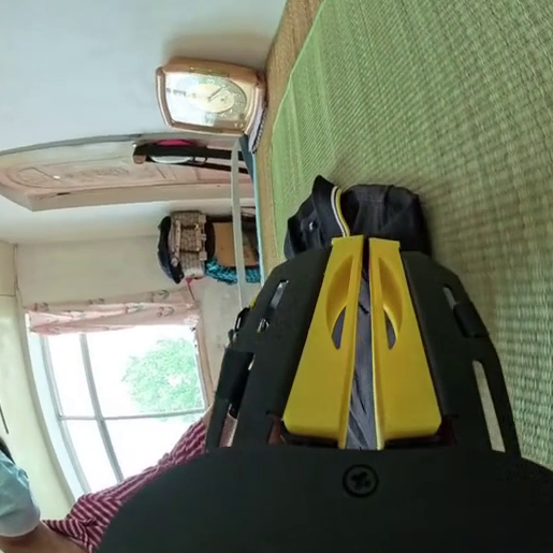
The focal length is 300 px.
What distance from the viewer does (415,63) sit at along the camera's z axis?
27.0 cm

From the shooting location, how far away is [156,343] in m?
4.519

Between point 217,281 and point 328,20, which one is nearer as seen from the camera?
point 328,20

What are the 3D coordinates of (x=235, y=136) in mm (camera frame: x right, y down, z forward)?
(-270, -796, 1668)

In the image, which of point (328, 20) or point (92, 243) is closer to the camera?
point (328, 20)

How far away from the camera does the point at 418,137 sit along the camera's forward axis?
0.288 meters

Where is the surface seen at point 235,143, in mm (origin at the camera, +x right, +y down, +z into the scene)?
(-269, -765, 1691)

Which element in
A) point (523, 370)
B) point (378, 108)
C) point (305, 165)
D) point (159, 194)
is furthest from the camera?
point (159, 194)

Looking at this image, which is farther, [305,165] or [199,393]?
[199,393]

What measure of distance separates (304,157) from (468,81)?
0.555m

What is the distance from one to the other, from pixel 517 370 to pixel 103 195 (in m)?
3.465

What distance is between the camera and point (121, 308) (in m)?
4.137

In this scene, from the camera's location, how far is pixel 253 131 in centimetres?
142.4

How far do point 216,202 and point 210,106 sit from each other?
5.991 ft

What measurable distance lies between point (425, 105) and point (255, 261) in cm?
336.5

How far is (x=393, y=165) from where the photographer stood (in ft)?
1.134

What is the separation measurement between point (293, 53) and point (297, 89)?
0.154 metres

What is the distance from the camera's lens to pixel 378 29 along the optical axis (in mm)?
330

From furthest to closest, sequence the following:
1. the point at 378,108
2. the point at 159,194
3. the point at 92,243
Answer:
the point at 92,243
the point at 159,194
the point at 378,108

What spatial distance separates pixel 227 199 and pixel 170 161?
1235mm

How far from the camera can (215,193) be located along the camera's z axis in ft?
10.081

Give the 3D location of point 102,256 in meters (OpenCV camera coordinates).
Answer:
(-2.586, -0.246, 4.200)

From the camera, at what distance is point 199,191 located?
9.950ft
